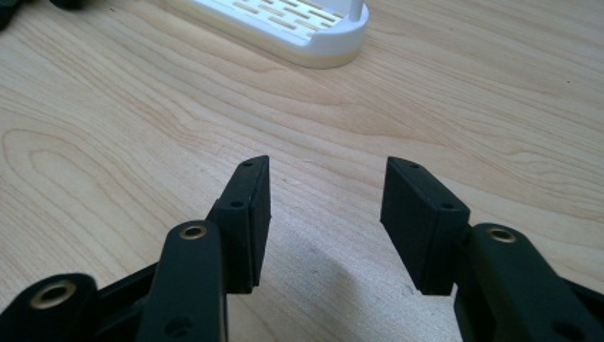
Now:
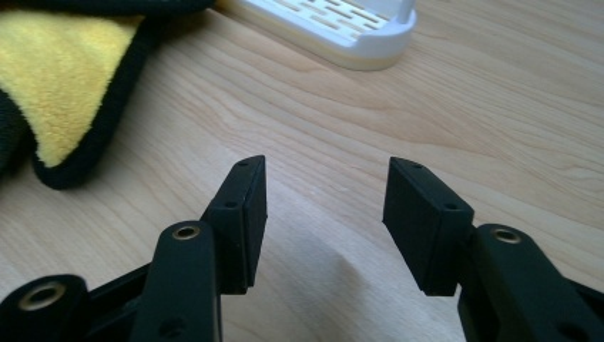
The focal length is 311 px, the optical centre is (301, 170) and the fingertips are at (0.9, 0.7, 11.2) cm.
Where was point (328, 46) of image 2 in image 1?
[284, 46]
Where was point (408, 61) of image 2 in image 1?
[365, 58]
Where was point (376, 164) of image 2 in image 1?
[329, 157]
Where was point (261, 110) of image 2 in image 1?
[218, 110]
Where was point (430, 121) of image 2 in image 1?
[384, 114]
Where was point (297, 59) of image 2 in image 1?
[255, 59]
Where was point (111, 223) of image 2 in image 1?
[64, 224]
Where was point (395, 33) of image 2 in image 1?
[347, 30]
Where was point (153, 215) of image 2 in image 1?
[107, 216]
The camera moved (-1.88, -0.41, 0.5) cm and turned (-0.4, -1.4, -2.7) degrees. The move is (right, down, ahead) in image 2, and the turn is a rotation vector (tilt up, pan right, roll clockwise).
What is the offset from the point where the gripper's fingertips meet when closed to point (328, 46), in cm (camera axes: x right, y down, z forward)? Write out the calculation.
In image 1: (284, 46)
Lens distortion: small
Corrected for the turn = (284, 46) rotated by (0.4, 1.4, 2.7) degrees = (297, 43)
Parallax in x = 297 - 328 = -31 px
Pixels from centre = 297 - 301 = -4 px
Depth = (focal length * move right - pixels from centre * move ahead) / parallax = (311 * (-1.88) - (-4) * 0.5) / (-31) = (-584.68 - (-2)) / (-31) = -582.68 / (-31) = 18.8 cm
Right of the camera = (x - centre x) * depth / focal length = (328 - 301) * 18.8 / 311 = 1.6 cm
Down from the camera = (y - centre y) * depth / focal length = (46 - 170) * 18.8 / 311 = -7.5 cm
Offset = (right, down, depth) - fingertips = (1.6, -7.5, 18.8) - (0.9, 0.7, 11.2) = (0.7, -8.2, 7.6) cm
Would closing now pinch that exact spot? no
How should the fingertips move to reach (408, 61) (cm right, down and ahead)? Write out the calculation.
In image 1: (365, 58)
Lens distortion: small
Corrected for the turn = (365, 58) rotated by (0.4, 1.4, 2.7) degrees = (378, 58)
Parallax in x = 378 - 408 = -30 px
Pixels from centre = 378 - 301 = 77 px
Depth = (focal length * move right - pixels from centre * move ahead) / parallax = (311 * (-1.88) - 77 * 0.5) / (-30) = (-584.68 - 38.5) / (-30) = -623.18 / (-30) = 20.8 cm
Right of the camera = (x - centre x) * depth / focal length = (408 - 301) * 20.8 / 311 = 7.2 cm
Down from the camera = (y - centre y) * depth / focal length = (61 - 170) * 20.8 / 311 = -7.3 cm
Offset = (right, down, depth) - fingertips = (7.2, -7.3, 20.8) - (0.9, 0.7, 11.2) = (6.3, -8.0, 9.6) cm
Would closing now pinch that exact spot? no
